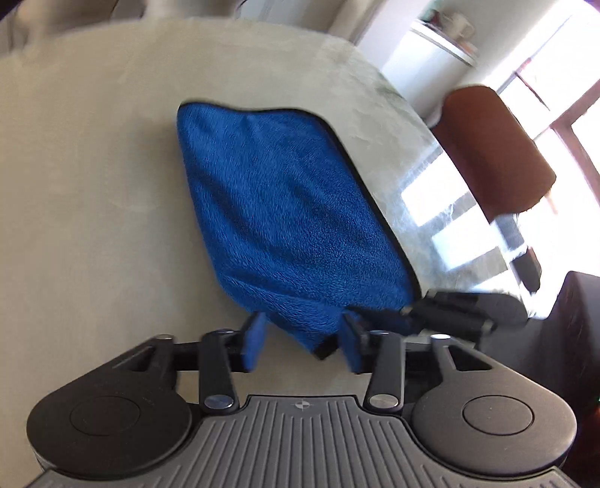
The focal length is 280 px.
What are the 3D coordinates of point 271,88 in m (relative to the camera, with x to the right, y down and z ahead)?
(-0.043, -0.234, 0.353)

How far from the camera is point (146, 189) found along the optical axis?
22.1 cm

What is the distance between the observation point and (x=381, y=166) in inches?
14.18

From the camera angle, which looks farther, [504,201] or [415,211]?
[504,201]

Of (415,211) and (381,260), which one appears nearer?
(381,260)

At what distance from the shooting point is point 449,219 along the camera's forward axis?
377 mm

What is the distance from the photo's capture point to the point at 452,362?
2.77 inches

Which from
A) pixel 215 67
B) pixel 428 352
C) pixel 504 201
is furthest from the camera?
pixel 504 201

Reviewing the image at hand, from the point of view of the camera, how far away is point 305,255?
245mm

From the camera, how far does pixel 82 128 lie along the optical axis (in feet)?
0.709

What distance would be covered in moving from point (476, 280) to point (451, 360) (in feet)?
1.119

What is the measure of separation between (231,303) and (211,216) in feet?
0.234

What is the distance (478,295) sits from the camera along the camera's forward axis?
0.200 m

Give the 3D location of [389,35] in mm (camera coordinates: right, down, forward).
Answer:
(436, -1072, 1038)

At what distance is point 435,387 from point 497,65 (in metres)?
2.395

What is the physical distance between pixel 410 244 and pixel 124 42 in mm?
540

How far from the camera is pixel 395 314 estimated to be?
0.216 m

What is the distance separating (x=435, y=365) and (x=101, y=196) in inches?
10.40

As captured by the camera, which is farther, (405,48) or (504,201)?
(405,48)

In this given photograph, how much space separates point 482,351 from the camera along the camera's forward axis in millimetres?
159

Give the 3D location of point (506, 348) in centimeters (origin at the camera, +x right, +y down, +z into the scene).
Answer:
(14.8, 7.0, 15.5)

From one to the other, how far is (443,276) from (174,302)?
0.296 meters

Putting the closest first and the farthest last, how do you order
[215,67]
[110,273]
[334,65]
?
1. [110,273]
2. [215,67]
3. [334,65]
